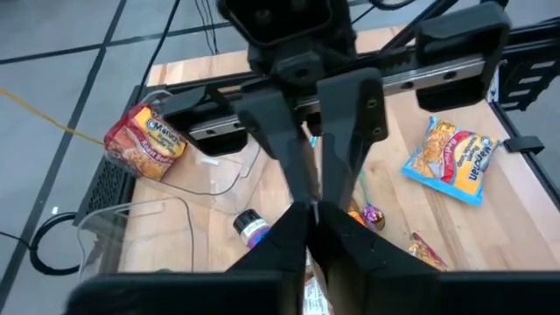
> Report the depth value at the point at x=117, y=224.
About 50.3 cm
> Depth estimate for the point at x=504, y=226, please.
About 43.0 cm
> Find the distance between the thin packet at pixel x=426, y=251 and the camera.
About 38.5 cm
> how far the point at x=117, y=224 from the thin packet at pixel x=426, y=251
About 50.6 cm
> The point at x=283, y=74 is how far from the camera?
About 15.5 cm
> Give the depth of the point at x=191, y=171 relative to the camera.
About 56.4 cm
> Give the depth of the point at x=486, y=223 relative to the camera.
About 43.6 cm
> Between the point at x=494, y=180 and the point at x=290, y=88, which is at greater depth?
The point at x=494, y=180
